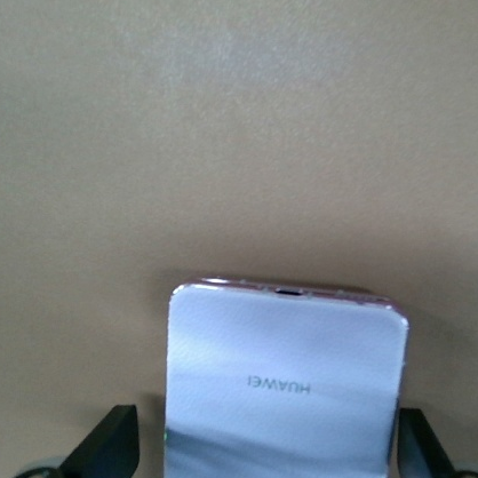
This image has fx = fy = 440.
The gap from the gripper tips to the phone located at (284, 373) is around 3.8 centimeters.
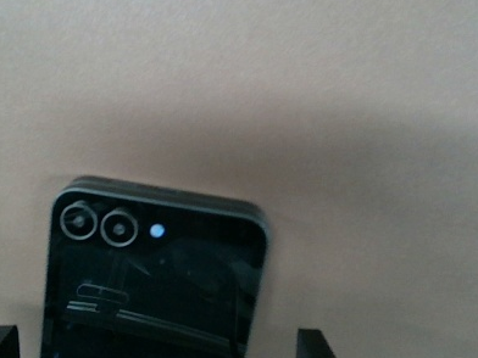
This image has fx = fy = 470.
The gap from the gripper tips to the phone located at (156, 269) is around 2.7 centimeters.
